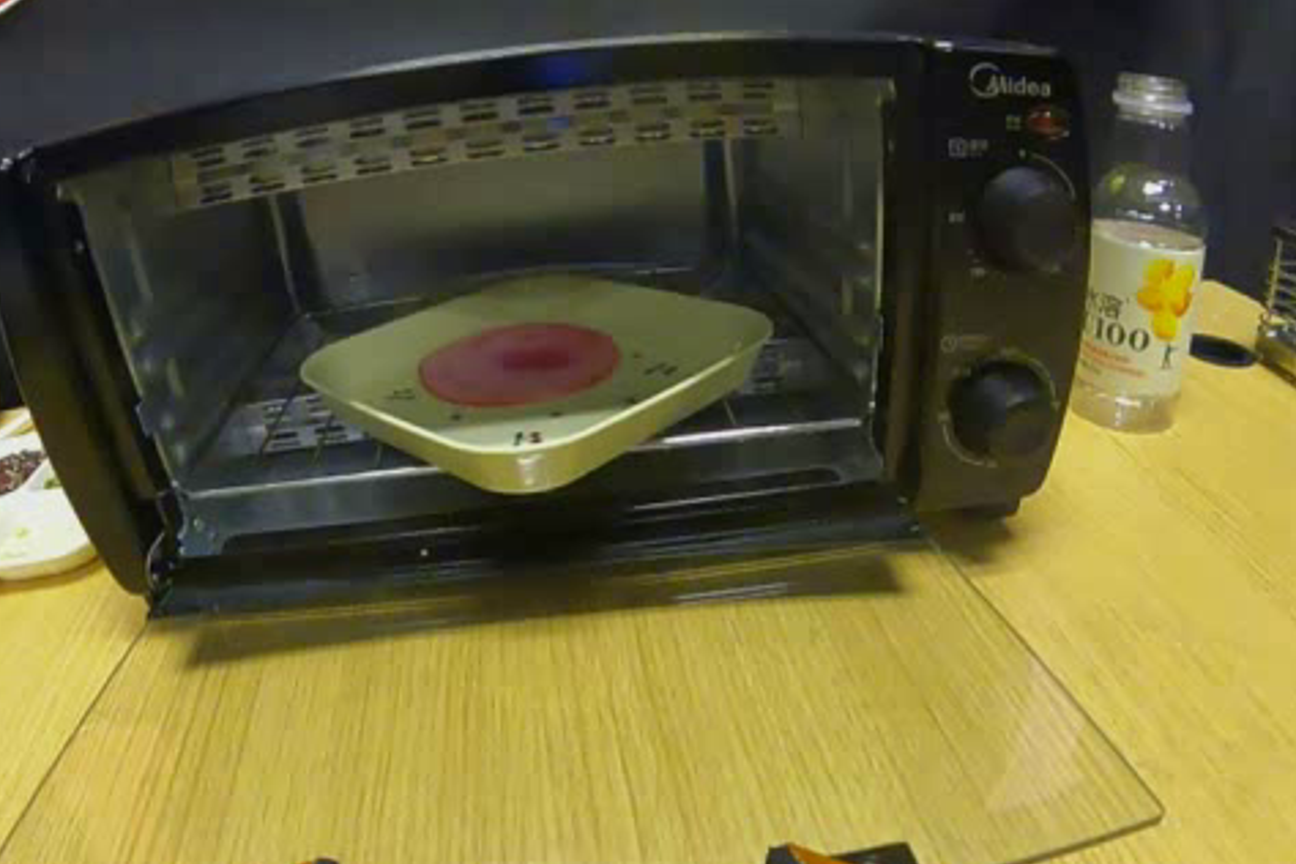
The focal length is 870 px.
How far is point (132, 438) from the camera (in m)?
0.259
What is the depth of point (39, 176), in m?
0.197
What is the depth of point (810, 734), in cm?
21.8
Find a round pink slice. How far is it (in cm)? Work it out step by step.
Location: (526, 362)
Edges: (419, 365), (616, 365)
Size in the image = 616 - 419 = 197 px
Real size ~ 7.0 cm
Distance = focal length * real size / size in the image = 870 * 7.0 / 197 = 30.9 cm
